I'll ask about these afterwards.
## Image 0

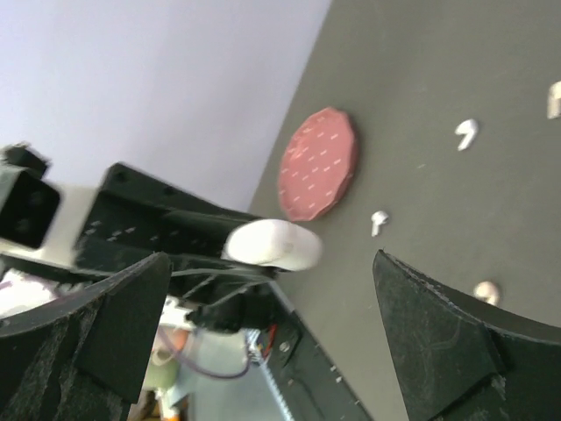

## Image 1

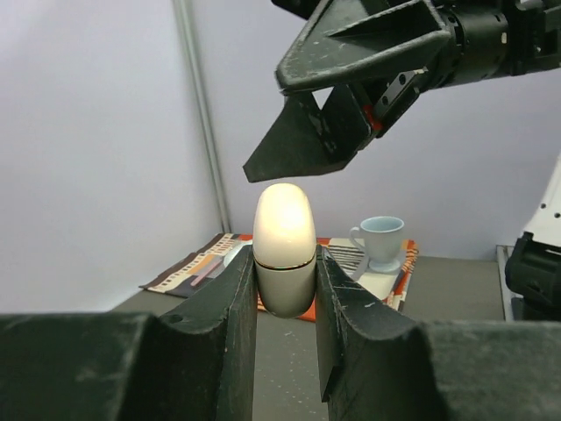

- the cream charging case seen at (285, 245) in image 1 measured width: 23 mm
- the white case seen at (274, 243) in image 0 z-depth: 183 mm
